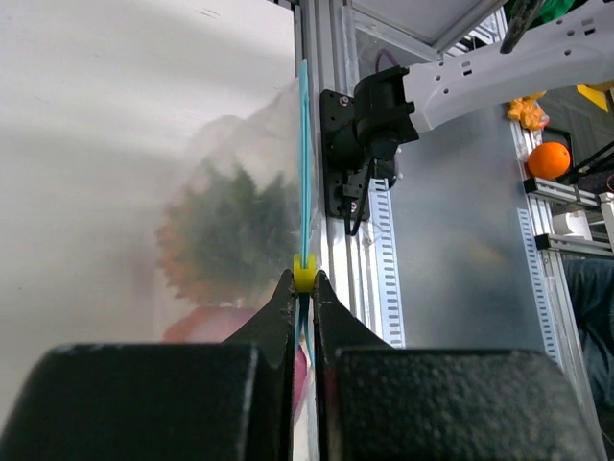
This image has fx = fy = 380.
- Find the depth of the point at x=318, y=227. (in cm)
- ~49.9 centimetres
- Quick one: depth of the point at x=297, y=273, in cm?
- ~13.6 centimetres
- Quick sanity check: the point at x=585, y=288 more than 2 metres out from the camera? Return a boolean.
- false
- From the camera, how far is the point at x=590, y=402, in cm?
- ~69.4 centimetres
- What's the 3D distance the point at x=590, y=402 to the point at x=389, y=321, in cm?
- ~49.2 centimetres
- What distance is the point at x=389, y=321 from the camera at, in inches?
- ~20.3 inches
